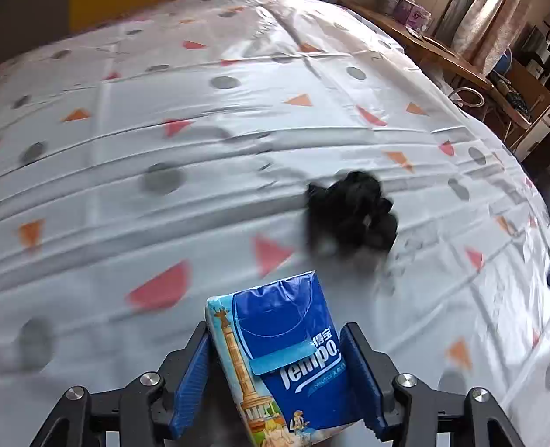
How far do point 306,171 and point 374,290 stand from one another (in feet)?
0.322

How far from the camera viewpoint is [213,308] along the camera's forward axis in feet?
0.305

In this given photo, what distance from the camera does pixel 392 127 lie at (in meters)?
0.264

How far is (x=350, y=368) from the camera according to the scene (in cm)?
8.6

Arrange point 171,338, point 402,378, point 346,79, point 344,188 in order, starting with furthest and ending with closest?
point 346,79
point 344,188
point 171,338
point 402,378

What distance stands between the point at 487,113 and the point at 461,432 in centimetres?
188.3

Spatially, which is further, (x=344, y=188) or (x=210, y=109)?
(x=210, y=109)

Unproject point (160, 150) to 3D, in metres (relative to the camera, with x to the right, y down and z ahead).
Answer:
(-0.085, -0.057, 0.184)

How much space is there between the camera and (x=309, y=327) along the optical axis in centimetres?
9.1

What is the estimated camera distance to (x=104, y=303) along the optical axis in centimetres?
12.0

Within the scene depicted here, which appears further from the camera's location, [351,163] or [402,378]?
[351,163]

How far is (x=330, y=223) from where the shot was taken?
0.174 meters

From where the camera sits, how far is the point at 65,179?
15.5 centimetres

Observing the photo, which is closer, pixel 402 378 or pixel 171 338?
pixel 402 378

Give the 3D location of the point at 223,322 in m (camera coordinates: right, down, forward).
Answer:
(-0.019, 0.035, 0.090)

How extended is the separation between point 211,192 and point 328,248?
3.28 inches

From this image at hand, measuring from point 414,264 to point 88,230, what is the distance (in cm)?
22.3

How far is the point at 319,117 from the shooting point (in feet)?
0.789

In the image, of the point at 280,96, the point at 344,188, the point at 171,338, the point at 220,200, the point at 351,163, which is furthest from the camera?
the point at 280,96

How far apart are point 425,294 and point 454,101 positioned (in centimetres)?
101.3

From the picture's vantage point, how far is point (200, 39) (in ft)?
1.011

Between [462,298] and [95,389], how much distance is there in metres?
0.252

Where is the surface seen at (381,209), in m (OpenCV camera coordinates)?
(0.068, -0.010, 0.163)
